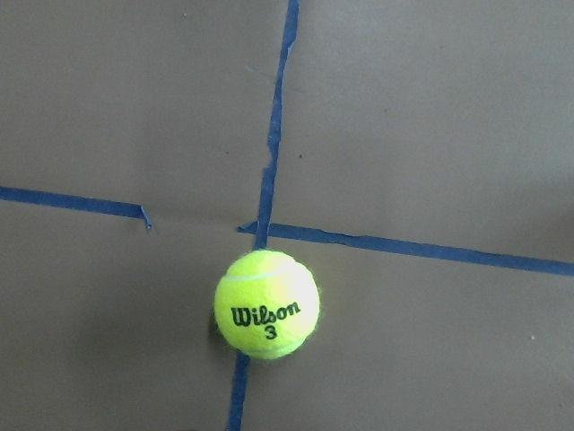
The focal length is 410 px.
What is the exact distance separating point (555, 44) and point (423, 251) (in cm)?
19.3

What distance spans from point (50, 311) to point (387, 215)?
26.0 centimetres

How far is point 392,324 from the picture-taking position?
0.311m

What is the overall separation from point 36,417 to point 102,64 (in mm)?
266

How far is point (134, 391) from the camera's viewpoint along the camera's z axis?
304 mm

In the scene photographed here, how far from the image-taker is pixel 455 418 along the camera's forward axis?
1.016ft

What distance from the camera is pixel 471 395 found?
12.24 inches

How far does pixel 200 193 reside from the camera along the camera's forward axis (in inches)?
12.23

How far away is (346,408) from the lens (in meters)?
0.308

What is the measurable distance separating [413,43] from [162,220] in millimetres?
234

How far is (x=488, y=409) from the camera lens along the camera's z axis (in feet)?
1.020

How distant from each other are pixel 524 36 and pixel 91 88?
33.5 cm

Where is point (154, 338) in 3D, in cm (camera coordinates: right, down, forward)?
(-9.8, 9.1, 30.6)

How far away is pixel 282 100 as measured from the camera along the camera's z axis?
0.315m

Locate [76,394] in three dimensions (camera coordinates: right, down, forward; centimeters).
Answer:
(-15.5, 13.2, 30.3)

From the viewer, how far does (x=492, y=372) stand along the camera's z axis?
1.024 ft

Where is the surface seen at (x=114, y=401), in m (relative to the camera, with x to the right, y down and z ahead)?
(-0.127, 0.138, 0.304)

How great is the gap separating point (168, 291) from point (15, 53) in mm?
214
